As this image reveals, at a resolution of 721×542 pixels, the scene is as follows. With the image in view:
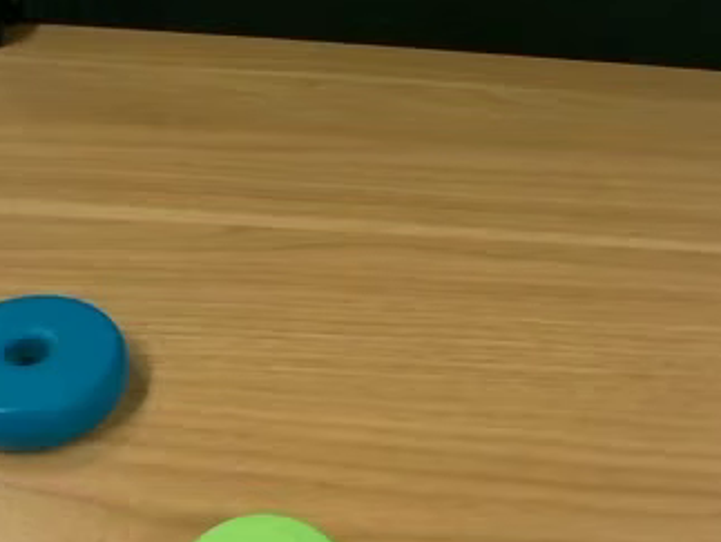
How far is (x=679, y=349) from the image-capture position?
36.7 centimetres

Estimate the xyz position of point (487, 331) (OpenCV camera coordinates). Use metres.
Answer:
(0.053, 0.025, 0.365)

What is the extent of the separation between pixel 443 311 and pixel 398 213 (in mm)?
78

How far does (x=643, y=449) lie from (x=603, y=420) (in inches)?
0.70

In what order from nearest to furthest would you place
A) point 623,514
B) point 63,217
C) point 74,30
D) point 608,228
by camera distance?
point 623,514
point 63,217
point 608,228
point 74,30

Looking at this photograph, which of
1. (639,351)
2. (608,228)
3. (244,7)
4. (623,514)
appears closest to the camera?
(623,514)

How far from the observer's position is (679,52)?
0.708 metres

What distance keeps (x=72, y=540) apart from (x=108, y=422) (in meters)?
0.050

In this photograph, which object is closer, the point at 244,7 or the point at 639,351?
the point at 639,351

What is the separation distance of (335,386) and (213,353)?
51 mm

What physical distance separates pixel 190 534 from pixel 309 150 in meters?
0.258

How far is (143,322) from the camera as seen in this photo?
35.0 centimetres

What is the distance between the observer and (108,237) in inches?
15.60

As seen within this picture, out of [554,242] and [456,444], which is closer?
[456,444]

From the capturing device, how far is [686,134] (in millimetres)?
535

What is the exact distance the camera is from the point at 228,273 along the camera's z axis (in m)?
0.381

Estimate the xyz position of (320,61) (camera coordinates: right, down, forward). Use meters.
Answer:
(-0.027, -0.141, 0.580)

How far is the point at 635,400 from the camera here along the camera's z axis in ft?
1.109

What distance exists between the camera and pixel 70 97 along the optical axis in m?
0.506

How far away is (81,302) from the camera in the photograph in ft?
1.070

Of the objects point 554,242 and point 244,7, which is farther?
point 244,7

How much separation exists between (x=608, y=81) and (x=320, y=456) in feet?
1.290

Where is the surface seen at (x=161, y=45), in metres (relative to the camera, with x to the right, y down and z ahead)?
(-0.134, -0.152, 0.580)
